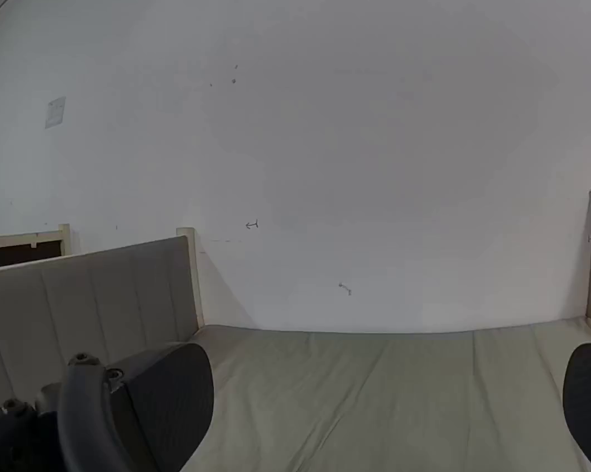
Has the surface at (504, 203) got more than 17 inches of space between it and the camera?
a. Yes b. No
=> a.
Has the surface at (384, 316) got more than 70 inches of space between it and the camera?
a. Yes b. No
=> b.
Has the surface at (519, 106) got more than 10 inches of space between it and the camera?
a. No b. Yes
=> b.
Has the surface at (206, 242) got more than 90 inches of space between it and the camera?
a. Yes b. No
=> b.
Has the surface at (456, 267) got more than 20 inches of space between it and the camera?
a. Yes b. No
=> a.
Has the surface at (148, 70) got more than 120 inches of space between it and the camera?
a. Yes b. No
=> b.
